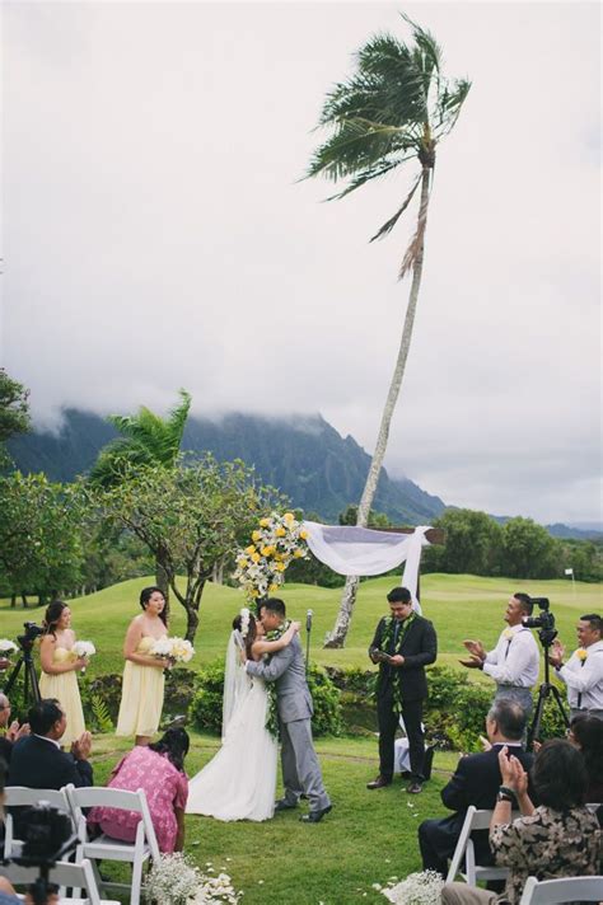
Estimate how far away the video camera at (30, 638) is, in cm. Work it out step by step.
Edge pixels: (36, 623), (22, 650)
Physical size ~ 31.4 cm
Size in pixels = sqrt((36 - 22)**2 + (650 - 623)**2) = 30 px
Focal length ~ 820 px
Depth = focal length * physical size / size in pixels = 820 * 31.4 / 30 = 858.3 cm
